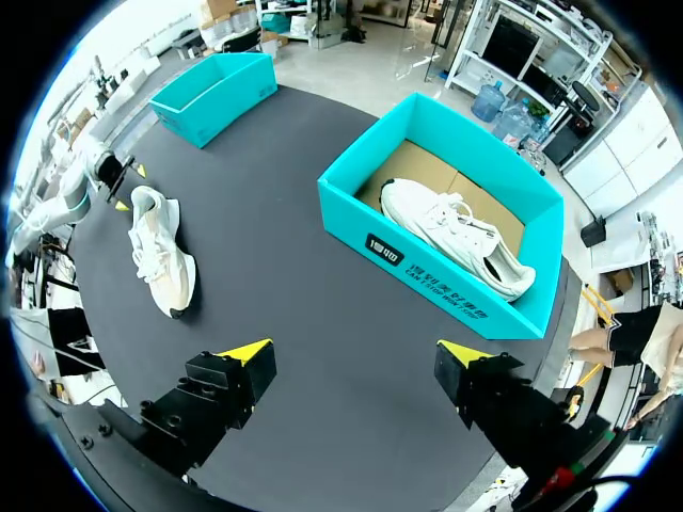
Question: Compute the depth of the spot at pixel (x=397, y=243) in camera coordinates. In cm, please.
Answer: 26.9

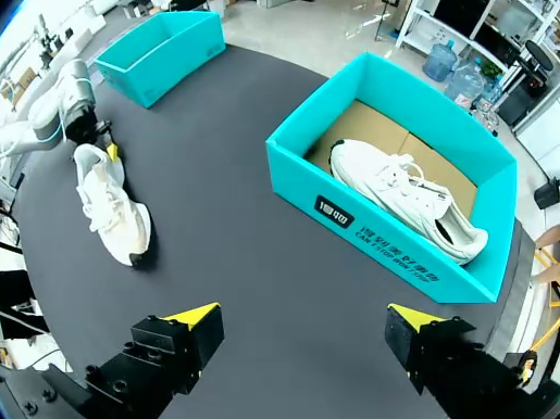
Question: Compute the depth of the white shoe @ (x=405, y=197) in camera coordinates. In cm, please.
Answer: 27.7

